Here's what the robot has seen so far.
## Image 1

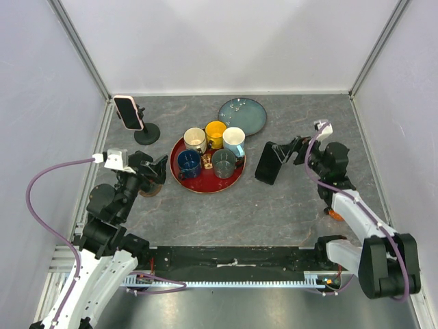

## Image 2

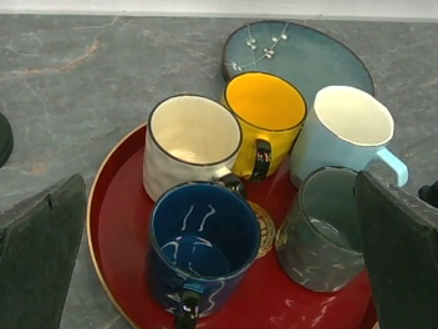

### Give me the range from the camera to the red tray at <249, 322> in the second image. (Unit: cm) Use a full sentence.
The depth of the red tray at <249, 322> in the second image is 43.7 cm.

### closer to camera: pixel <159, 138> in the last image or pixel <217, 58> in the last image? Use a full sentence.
The nearer to the camera, of pixel <159, 138> in the last image and pixel <217, 58> in the last image, is pixel <159, 138> in the last image.

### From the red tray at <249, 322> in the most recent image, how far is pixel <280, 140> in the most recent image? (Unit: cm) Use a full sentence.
The red tray at <249, 322> in the most recent image and pixel <280, 140> in the most recent image sit about 17.0 cm from each other.

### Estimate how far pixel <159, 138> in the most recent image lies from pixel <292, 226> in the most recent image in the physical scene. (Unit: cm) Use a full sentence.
The distance of pixel <292, 226> in the most recent image from pixel <159, 138> in the most recent image is about 14.7 cm.

